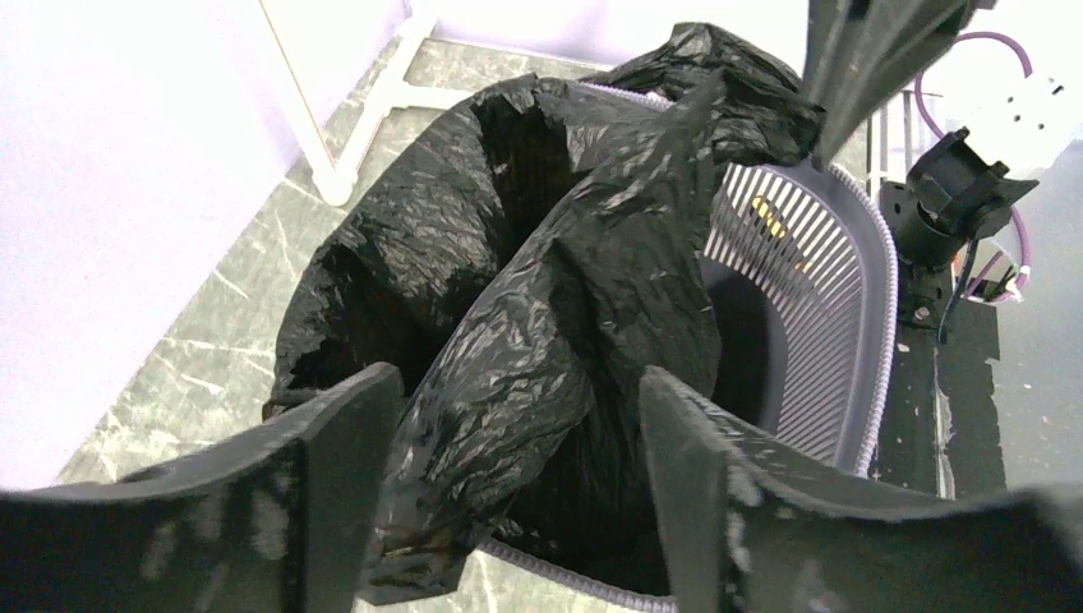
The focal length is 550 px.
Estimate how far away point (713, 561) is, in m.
0.09
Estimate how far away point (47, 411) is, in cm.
49.4
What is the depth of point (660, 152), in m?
0.20
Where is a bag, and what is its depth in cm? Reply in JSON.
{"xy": [516, 462], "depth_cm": 16.3}
